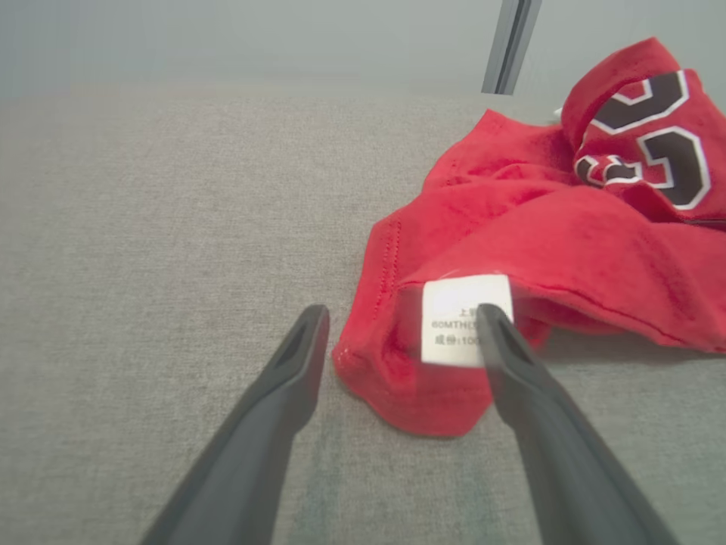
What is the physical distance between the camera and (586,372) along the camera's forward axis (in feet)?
0.494

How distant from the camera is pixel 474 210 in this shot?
0.157 meters

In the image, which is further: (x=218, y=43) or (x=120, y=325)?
(x=218, y=43)

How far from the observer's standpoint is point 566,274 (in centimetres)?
11.6

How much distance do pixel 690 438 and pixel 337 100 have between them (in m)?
0.331

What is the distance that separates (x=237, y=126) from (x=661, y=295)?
0.282 m

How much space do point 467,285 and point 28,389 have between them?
0.511ft

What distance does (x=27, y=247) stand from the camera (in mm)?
190

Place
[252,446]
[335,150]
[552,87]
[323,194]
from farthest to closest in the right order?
[552,87]
[335,150]
[323,194]
[252,446]

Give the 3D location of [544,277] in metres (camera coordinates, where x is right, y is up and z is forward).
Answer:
(0.058, -0.002, 0.113)

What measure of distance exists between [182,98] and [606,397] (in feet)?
1.207

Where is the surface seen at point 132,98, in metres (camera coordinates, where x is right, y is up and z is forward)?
(-0.192, 0.145, 0.327)

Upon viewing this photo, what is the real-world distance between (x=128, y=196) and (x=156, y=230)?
0.133ft

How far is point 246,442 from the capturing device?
67 mm

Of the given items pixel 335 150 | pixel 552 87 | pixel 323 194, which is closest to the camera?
pixel 323 194

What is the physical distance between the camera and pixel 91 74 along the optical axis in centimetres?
64.5

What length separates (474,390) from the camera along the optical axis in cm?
12.6

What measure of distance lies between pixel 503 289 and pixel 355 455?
0.246 ft

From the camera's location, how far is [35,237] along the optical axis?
19.5cm

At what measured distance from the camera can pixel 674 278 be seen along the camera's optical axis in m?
0.131

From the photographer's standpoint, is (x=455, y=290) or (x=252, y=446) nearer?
(x=252, y=446)

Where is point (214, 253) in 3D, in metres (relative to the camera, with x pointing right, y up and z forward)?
(-0.069, 0.008, 0.183)
